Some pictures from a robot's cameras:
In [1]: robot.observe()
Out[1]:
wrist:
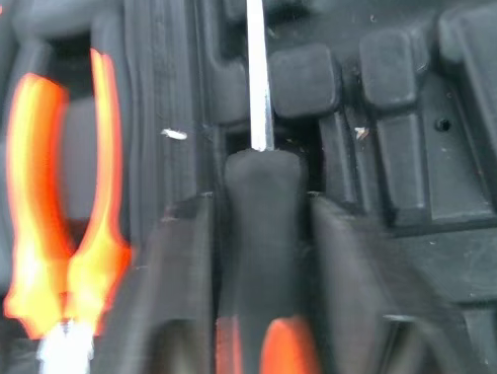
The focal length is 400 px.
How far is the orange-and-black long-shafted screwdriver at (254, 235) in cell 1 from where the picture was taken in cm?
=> approximately 8.5 centimetres
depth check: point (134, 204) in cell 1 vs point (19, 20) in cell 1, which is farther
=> point (19, 20) in cell 1
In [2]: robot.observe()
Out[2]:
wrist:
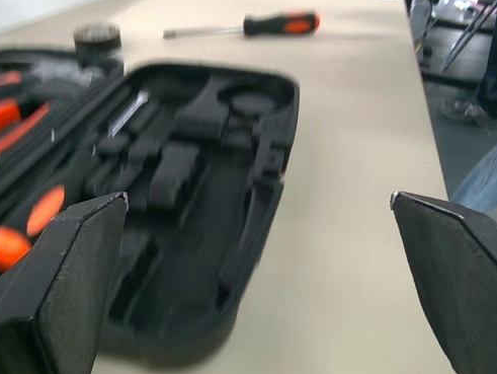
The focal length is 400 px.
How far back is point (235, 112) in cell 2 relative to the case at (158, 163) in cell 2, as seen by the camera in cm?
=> approximately 5.5 centimetres
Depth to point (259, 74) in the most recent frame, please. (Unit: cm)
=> approximately 32.1 centimetres
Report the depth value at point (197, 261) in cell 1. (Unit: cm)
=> approximately 6.8 centimetres
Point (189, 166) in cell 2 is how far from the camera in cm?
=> approximately 22.9 centimetres
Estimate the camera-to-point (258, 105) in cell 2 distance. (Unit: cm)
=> approximately 30.4 centimetres
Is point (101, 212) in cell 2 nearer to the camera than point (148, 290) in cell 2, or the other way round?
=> point (101, 212) in cell 2
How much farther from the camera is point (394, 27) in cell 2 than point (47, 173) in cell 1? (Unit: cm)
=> 35.6 centimetres
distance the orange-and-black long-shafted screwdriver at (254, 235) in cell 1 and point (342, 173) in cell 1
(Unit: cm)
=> approximately 3.1 centimetres
